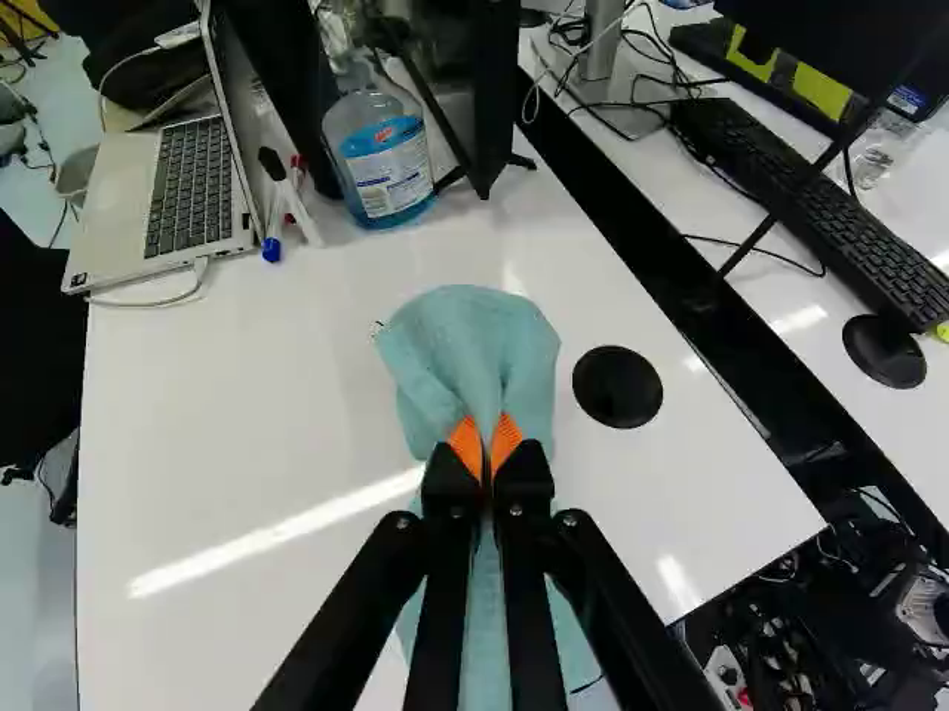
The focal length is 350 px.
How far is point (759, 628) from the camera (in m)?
0.764
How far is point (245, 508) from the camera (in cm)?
30.2
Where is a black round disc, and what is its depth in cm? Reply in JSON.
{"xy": [617, 388], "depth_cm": 35.5}
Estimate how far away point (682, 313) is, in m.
0.419
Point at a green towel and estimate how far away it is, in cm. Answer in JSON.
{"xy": [466, 348], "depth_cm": 19.8}
